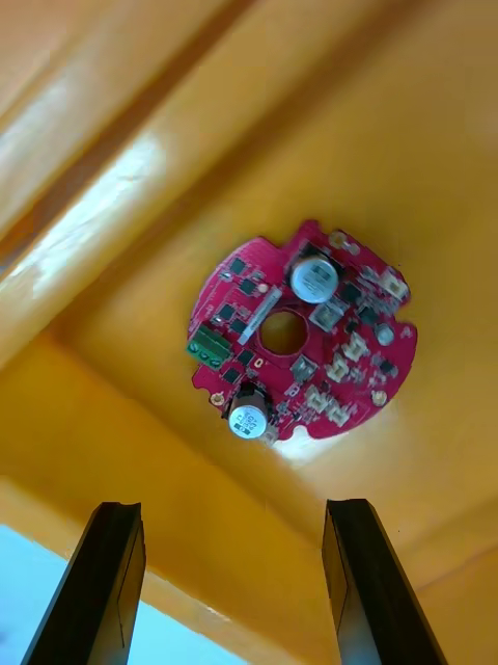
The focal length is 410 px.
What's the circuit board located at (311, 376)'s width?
~8.2 centimeters.
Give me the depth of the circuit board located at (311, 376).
~16.9 centimeters.
